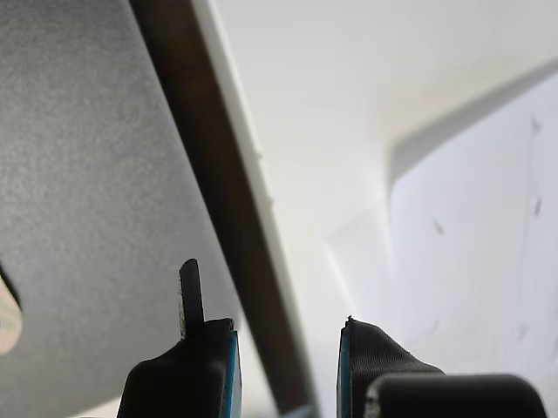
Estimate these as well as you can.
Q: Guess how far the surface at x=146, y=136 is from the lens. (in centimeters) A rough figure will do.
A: 21 centimeters
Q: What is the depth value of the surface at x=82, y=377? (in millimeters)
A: 261 millimeters
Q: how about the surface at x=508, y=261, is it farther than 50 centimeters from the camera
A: No
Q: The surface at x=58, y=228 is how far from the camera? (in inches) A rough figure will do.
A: 9 inches
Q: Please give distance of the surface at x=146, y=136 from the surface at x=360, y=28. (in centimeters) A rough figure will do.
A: 9 centimeters
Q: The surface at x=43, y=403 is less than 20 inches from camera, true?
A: Yes
